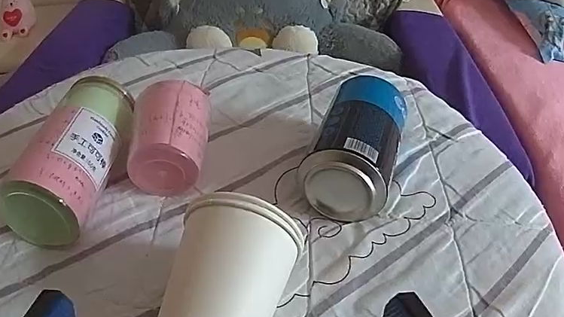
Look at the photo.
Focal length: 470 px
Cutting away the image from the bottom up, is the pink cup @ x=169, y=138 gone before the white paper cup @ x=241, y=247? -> no
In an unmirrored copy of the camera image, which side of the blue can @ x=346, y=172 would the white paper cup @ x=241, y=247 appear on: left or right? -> left
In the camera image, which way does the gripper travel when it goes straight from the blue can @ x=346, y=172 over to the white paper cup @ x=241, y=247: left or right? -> left
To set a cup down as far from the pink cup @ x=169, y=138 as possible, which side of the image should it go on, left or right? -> right
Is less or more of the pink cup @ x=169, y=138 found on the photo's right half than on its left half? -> less
